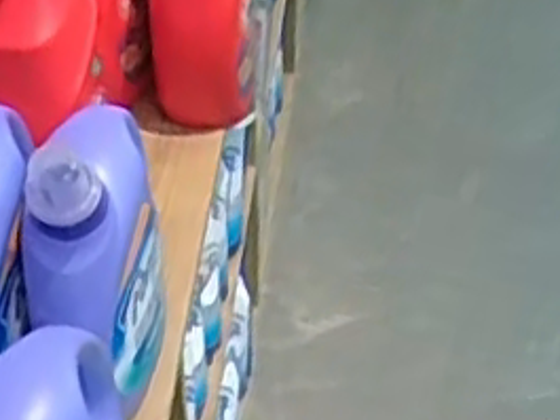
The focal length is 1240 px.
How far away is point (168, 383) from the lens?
3.859 feet

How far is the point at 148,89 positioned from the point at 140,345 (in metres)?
0.476

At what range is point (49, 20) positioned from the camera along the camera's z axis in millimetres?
1146

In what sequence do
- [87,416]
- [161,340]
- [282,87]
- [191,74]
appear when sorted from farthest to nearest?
1. [282,87]
2. [191,74]
3. [161,340]
4. [87,416]

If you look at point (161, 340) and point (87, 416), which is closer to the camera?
point (87, 416)

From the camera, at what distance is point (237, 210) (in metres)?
1.673

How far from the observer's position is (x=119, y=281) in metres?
0.989

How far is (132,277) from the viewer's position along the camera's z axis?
1019 mm

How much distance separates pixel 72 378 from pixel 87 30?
0.418 m

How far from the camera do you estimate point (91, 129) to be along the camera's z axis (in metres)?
0.991

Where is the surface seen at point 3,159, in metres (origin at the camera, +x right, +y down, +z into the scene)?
(-0.235, -0.043, 1.040)

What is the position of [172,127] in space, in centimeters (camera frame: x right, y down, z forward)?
(-12.7, -9.7, 145.2)

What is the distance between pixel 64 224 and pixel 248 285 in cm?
95.6

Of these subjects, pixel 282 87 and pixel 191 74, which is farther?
pixel 282 87

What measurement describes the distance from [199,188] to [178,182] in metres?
0.037

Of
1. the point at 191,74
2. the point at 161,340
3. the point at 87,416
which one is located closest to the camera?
the point at 87,416

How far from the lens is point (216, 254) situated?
1.536 meters

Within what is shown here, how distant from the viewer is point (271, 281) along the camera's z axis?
2374mm

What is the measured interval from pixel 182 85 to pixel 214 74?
47 mm

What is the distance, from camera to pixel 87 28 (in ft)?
3.769

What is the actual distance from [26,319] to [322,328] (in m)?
1.373

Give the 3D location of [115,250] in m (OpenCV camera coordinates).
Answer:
(-0.130, 0.032, 0.972)
